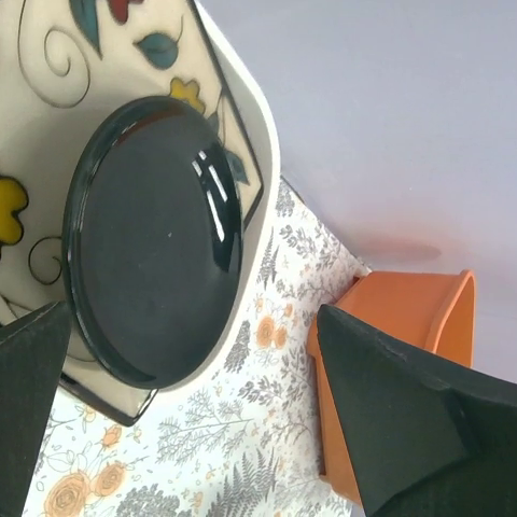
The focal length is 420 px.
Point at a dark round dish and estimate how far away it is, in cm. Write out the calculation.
Pixel: (153, 220)
Opposite edges: (146, 388), (158, 97)
Size in pixels = sqrt((158 - 146)^2 + (388 - 97)^2) = 291 px
True size: about 14.1 cm
Distance = focal length * true size / size in pixels = 420 * 14.1 / 291 = 20.4 cm
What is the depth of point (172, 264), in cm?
23.7
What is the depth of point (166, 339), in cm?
22.8
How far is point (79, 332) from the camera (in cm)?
17.3
